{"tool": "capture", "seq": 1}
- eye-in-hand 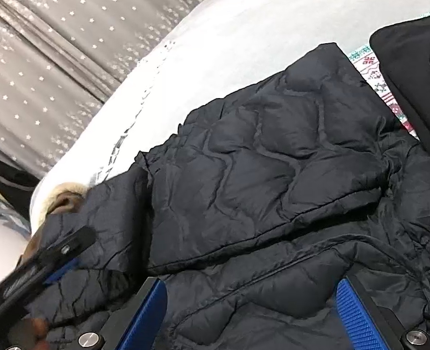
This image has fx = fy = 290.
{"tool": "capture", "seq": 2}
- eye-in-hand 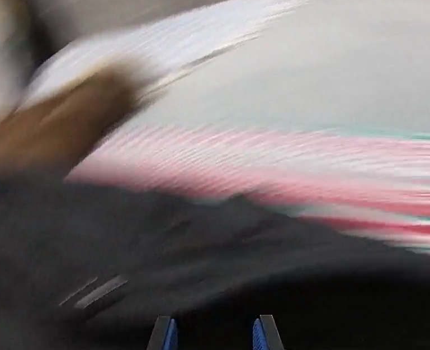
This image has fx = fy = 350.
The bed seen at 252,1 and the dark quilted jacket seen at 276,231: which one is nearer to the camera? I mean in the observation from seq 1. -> The dark quilted jacket is in front.
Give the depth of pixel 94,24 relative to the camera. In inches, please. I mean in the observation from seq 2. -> 84.4 inches.
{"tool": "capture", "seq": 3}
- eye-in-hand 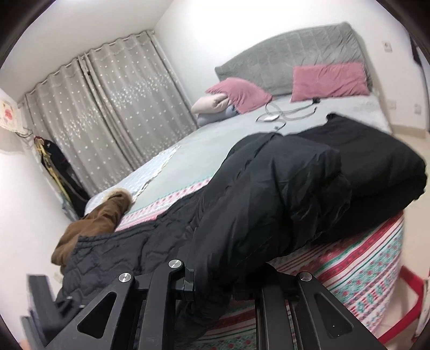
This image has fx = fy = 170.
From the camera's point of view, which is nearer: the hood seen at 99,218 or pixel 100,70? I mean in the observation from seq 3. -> Pretty sure it's the hood seen at 99,218.
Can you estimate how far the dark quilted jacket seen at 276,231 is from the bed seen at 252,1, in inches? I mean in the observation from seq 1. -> Estimated: 34.2 inches.
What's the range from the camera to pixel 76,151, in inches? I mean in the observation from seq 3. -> Approximately 68.4 inches.
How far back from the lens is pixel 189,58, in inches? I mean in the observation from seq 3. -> 83.7 inches from the camera.
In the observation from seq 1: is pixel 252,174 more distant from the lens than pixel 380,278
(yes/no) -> yes
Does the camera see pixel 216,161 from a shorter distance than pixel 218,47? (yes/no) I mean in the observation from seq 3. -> yes
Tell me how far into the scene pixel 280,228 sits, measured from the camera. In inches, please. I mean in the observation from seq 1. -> The depth is 9.4 inches.
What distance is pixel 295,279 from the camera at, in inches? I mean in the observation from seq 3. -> Depth: 2.6 inches.
